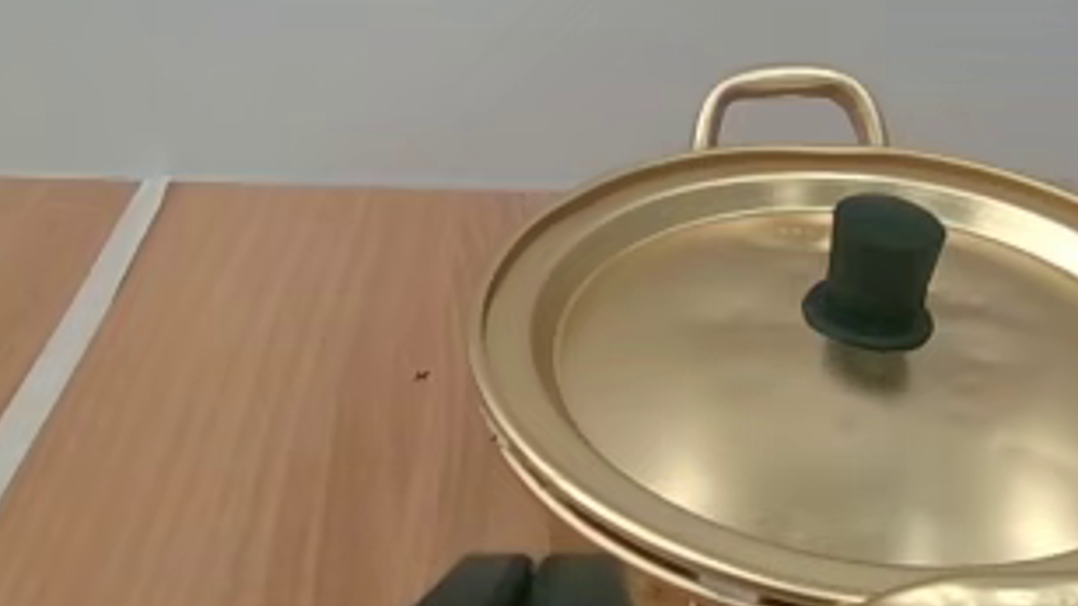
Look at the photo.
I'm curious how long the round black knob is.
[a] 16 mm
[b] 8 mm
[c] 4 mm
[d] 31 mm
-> d
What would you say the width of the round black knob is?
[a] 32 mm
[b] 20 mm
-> b
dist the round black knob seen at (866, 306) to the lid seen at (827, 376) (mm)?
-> 17 mm
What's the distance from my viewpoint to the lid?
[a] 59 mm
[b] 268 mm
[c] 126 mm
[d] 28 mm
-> b
